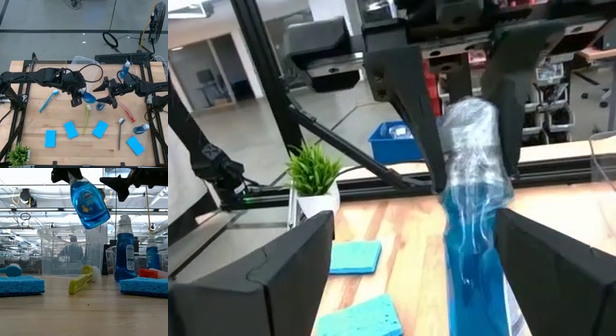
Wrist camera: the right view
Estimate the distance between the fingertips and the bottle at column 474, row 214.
about 0.047 m
